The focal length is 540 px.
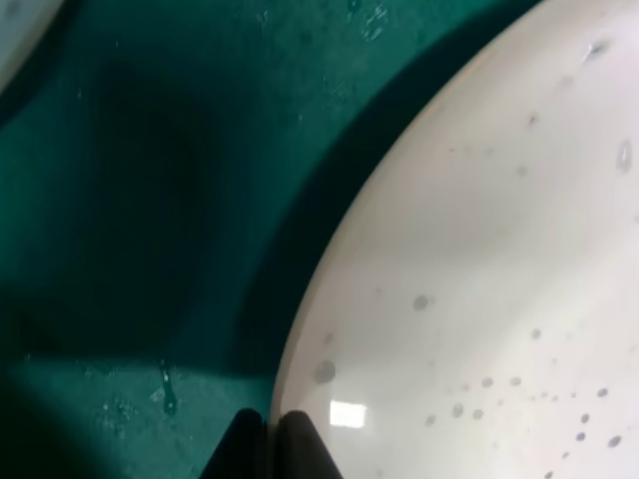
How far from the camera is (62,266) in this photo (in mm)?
94

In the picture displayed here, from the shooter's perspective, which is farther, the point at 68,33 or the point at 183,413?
the point at 183,413

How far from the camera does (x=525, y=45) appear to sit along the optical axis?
0.10m

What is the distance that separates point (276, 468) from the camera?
8.5 centimetres

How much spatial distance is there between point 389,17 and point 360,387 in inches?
2.70

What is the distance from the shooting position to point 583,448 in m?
0.12

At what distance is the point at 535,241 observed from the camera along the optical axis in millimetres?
108

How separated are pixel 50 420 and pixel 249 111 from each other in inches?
2.79

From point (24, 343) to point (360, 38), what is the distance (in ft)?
0.27

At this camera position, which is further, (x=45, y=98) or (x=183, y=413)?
(x=183, y=413)

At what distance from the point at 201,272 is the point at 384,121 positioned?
43 millimetres

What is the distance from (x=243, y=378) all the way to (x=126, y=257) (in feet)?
0.11

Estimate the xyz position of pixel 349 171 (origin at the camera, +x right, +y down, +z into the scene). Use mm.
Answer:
(5, -12, 100)

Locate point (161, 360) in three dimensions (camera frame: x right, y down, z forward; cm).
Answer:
(-3.1, 2.4, 10.2)

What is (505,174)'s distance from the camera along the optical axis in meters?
0.10

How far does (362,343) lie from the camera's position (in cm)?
10.5

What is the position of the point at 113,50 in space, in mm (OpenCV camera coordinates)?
(-34, -31, 87)

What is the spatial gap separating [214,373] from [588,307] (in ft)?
0.25

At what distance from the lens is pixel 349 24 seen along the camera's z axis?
94mm

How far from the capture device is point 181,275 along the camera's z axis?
0.10m
